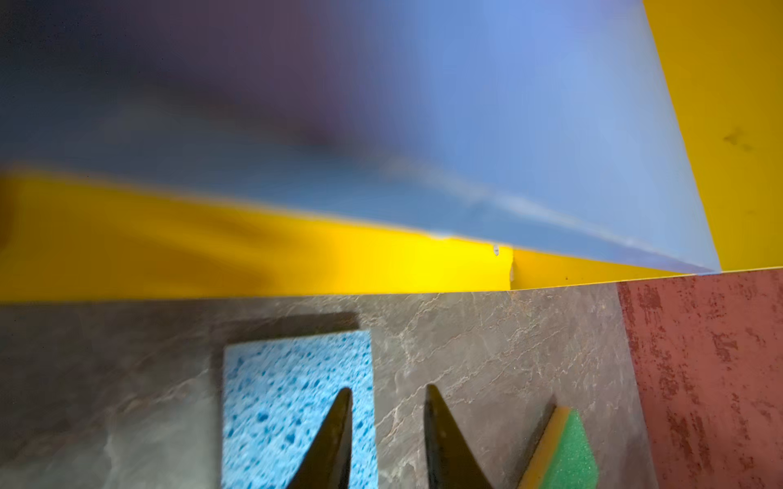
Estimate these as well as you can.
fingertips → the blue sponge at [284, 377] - 6.3 cm.
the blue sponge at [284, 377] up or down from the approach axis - Down.
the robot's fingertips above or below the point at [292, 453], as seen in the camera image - Above.
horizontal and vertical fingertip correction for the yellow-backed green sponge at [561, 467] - 15.6 cm to the right; 19.4 cm down.
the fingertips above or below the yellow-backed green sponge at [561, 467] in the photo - Above.
